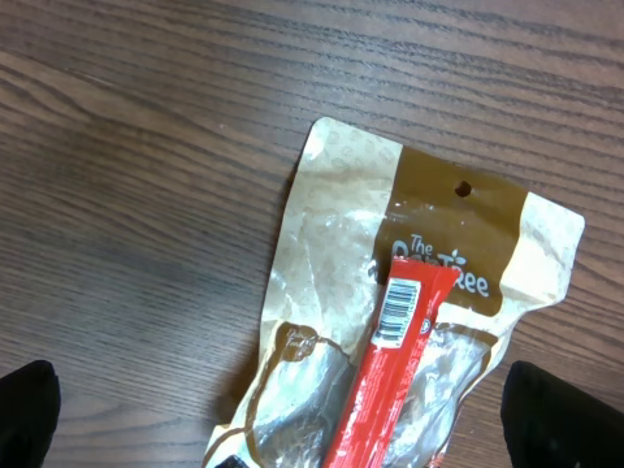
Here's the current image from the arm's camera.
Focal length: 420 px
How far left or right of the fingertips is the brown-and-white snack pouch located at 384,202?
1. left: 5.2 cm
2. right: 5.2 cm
2
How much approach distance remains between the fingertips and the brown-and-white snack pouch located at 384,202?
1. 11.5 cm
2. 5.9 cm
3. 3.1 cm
1
